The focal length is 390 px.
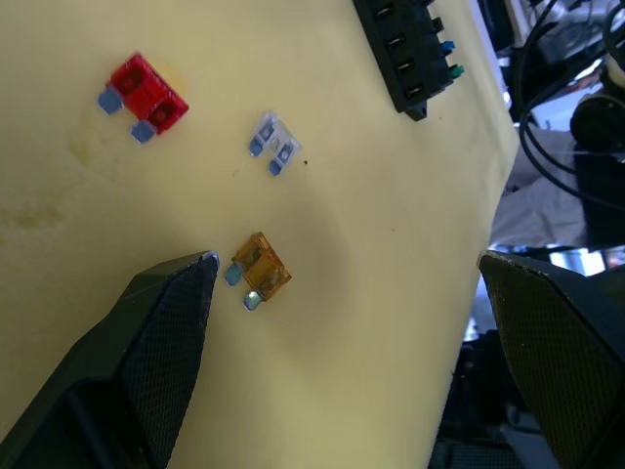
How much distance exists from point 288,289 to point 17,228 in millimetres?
74

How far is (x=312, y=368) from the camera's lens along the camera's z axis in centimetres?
12.4

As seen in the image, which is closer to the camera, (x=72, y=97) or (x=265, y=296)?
(x=72, y=97)

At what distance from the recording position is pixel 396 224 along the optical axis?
19.8cm

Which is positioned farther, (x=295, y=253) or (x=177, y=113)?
(x=295, y=253)

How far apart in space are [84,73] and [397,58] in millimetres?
186

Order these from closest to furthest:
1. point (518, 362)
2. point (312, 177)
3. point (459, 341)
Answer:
point (518, 362) < point (312, 177) < point (459, 341)

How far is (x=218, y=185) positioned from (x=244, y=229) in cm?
1.5

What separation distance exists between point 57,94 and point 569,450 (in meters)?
0.124

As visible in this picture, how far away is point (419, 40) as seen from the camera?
22.3 cm

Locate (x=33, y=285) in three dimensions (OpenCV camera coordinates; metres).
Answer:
(-0.054, 0.010, 0.074)

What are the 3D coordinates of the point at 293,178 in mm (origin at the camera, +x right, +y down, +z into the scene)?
(-7, -20, 140)

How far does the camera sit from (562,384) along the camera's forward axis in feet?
0.223

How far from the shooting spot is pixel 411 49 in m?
0.226

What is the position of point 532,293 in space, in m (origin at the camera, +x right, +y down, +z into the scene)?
(0.045, 0.013, 0.079)

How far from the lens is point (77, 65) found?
90 mm

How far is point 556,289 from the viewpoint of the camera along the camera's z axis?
2.81 inches

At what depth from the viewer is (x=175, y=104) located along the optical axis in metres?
0.101

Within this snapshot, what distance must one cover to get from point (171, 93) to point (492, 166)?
1.161 ft

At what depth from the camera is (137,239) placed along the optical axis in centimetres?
9.1

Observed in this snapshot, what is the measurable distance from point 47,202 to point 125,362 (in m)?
0.043

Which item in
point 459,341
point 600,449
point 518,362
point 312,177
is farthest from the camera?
point 459,341

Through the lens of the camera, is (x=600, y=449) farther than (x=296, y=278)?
No
